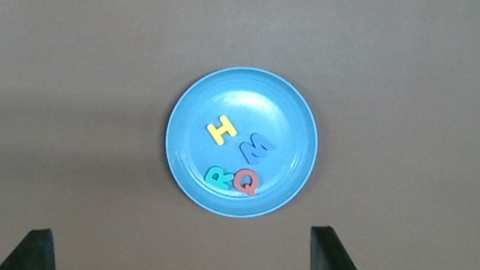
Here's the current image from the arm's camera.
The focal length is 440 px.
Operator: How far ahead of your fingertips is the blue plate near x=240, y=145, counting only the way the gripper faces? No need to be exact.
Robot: Approx. 0.41 m.
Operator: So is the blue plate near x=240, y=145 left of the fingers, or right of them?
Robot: Right, judging by the image.
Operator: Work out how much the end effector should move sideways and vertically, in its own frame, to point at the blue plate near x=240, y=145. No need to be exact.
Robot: Move the gripper 0.05 m right and 0.08 m down.
